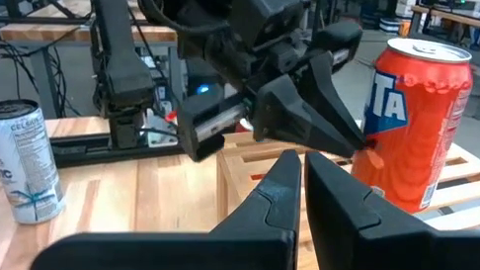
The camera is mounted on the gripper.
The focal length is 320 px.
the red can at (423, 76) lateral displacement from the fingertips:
Right: 82 mm.
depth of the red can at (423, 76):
203 mm.
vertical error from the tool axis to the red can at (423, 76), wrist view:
Up: 5 mm.
